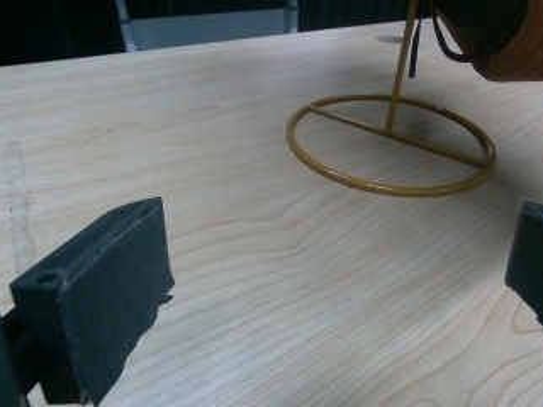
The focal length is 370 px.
Operator: How far apart are the point at [240, 180] and the point at [270, 216] in real space, point to point? Tell me briefly.
Robot: Close to 43 millimeters.
Operator: the depth at the point at [126, 312]? Answer in a sentence.
Robot: The depth is 74 millimeters.
Operator: How much distance separates the camera from the point at [123, 21]? Tell me briefly.
Robot: 1488 millimeters from the camera.
Operator: Looking at this photo, what's the depth of the point at [219, 297]? Tell me briefly.
Robot: Approximately 168 millimeters.
Operator: Give me the range from the camera to the point at [453, 197]. Answer in a sentence.
Robot: I'd say 223 millimeters.
Operator: Of the point at [270, 216] and the point at [14, 163], is the latter farther from the camera? (yes/no)
Robot: yes
Operator: How much distance separates the camera from the point at [240, 180]? Answer in a sentence.
Robot: The point at [240, 180] sits about 244 millimeters away.
